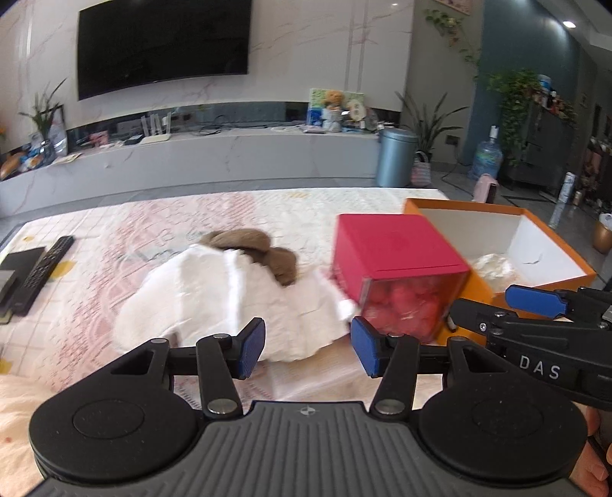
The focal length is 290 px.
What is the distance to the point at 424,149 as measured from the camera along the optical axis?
1953 mm

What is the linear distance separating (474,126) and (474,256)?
2.352 meters

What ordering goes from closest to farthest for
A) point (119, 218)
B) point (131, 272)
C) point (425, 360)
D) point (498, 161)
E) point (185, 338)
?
point (425, 360) < point (185, 338) < point (131, 272) < point (119, 218) < point (498, 161)

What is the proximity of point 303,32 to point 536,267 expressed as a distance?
188.6 cm

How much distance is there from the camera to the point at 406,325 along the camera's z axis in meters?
0.292

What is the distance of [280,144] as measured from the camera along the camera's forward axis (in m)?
1.684

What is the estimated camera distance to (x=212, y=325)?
0.223 metres

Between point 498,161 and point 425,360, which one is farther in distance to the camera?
point 498,161

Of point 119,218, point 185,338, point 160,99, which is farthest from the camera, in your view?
point 160,99

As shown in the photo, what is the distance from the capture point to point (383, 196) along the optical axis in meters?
0.685

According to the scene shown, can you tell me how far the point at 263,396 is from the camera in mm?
254

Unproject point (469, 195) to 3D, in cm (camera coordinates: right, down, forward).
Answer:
(125.9, -46.6, 195.4)

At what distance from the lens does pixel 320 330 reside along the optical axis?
0.879 ft

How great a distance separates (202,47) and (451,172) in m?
2.253

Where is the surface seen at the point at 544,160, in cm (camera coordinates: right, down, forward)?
(248.7, -99.7, 211.1)

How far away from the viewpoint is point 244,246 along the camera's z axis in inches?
11.91

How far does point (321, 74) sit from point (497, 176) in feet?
6.422

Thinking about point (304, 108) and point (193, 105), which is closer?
point (193, 105)

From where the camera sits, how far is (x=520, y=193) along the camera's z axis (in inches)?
87.69

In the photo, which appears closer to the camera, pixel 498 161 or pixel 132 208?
pixel 132 208

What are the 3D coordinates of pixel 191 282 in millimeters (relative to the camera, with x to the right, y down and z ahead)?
(-103, 24, 237)

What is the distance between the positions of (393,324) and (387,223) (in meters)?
0.115

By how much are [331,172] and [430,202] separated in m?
1.551
